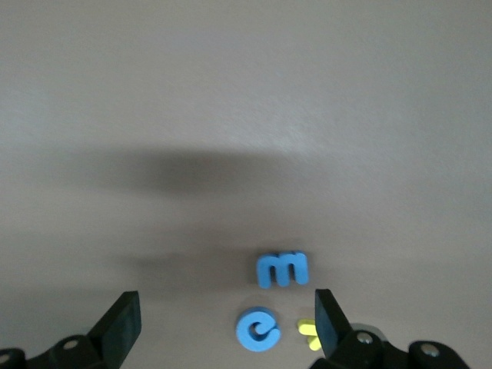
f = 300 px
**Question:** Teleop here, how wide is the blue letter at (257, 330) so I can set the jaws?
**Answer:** 0.031 metres

